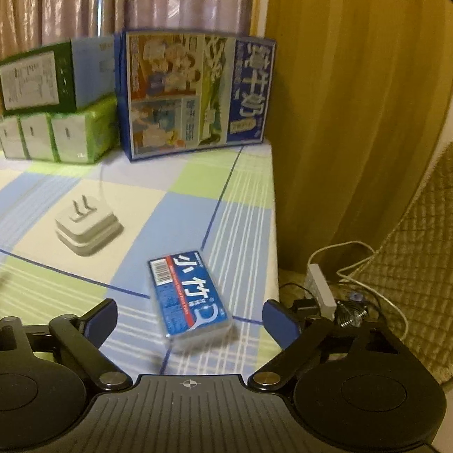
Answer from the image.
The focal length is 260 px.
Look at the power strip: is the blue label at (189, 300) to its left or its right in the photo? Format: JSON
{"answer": "left"}

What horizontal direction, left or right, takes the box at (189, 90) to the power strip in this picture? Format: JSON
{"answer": "right"}

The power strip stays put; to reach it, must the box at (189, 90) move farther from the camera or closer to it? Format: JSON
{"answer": "farther"}

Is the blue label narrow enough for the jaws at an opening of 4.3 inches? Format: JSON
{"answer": true}

